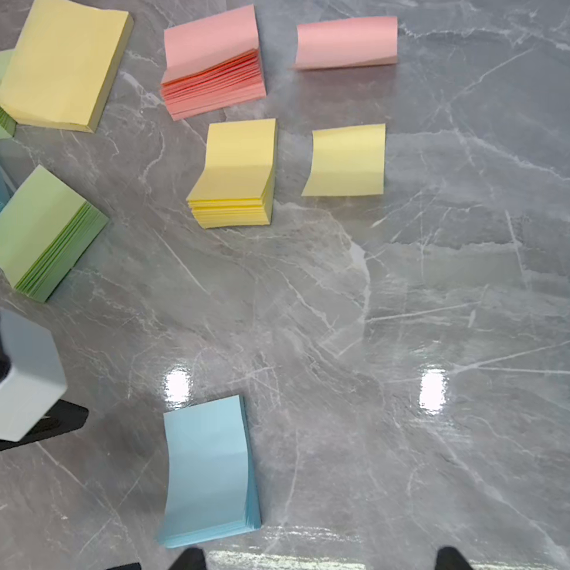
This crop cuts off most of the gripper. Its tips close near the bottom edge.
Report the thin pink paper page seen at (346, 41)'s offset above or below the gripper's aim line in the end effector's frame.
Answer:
Seen from the wrist camera, the thin pink paper page seen at (346, 41) sits off the gripper axis vertically, at 14.3 centimeters up.
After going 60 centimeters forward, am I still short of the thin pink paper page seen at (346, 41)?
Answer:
Nope.
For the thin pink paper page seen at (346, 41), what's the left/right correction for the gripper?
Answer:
The side offset from the fingertips to the thin pink paper page seen at (346, 41) works out to 1.6 centimeters to the right.
